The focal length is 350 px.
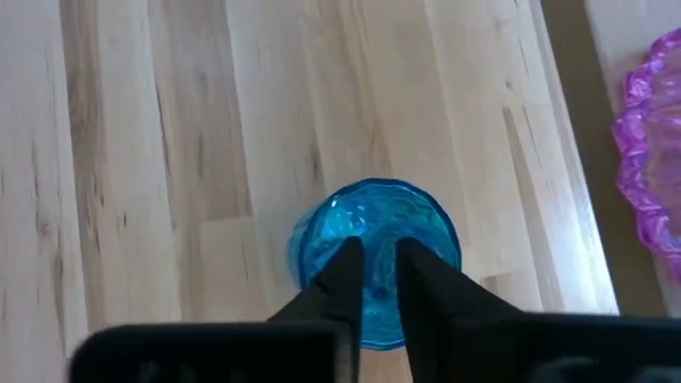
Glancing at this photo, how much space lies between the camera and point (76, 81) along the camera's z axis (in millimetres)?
177

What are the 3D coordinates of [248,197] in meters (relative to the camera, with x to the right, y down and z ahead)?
(-0.055, 0.003, 0.190)

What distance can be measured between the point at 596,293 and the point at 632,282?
0.031m

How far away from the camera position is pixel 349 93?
209 millimetres

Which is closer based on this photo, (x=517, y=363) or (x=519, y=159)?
(x=517, y=363)

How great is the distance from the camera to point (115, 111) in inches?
7.07

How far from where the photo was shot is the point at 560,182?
0.235 metres

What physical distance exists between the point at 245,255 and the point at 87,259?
0.249ft

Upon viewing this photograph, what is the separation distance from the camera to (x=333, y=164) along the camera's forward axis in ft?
0.663

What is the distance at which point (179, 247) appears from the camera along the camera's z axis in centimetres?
18.0

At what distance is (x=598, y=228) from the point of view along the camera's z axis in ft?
0.779

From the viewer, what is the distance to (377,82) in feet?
0.699

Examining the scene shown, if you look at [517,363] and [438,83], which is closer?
[517,363]

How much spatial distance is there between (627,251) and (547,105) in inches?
4.60

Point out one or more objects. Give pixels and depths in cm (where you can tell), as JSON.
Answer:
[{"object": "counter", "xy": [192, 160], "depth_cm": 18.5}, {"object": "teal vase", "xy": [375, 259]}]

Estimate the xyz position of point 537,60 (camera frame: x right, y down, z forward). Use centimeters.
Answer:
(13.3, -9.3, 24.1)

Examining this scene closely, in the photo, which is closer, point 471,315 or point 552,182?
point 471,315

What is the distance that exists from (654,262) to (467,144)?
165 millimetres
